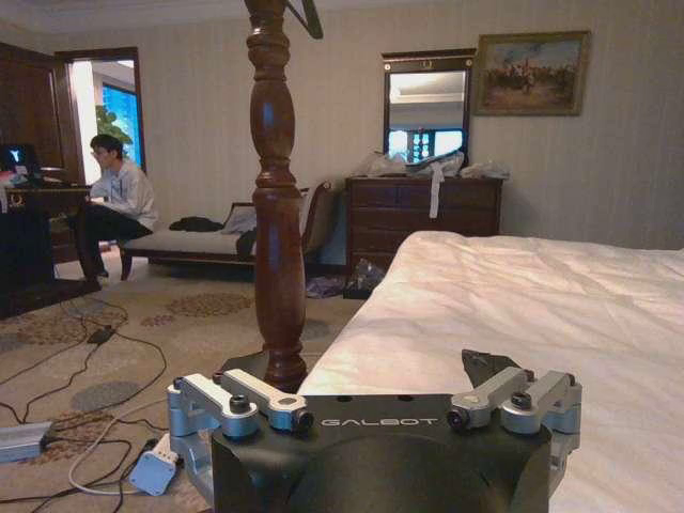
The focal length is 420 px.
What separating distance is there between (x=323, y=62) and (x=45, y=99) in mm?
2723

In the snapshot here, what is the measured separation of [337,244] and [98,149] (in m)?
2.043

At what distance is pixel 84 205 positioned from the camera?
121.70 inches

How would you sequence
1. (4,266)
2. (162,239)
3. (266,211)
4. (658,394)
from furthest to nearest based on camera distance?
(162,239)
(4,266)
(266,211)
(658,394)

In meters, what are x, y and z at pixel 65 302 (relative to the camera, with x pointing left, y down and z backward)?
(1.946, 0.281, -2.901)

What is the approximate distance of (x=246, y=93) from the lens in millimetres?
3813

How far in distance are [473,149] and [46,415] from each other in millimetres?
3288

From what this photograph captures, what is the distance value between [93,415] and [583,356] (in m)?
1.645

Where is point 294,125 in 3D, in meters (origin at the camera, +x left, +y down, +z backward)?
(0.093, -0.249, -0.764)

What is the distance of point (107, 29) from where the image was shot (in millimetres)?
3982

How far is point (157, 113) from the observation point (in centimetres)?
403.4

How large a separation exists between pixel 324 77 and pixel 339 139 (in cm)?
54.2

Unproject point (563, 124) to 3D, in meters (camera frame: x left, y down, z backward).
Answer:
(-1.728, -1.095, -3.319)

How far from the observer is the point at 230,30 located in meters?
3.736

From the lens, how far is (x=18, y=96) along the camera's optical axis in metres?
3.774

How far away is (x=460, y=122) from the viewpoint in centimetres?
344.2

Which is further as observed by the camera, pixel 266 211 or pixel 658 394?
pixel 266 211

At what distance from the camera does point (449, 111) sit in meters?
3.442

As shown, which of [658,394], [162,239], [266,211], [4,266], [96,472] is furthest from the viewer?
[162,239]

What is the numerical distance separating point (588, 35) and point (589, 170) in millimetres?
1005

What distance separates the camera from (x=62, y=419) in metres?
1.504

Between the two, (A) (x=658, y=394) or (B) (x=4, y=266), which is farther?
(B) (x=4, y=266)
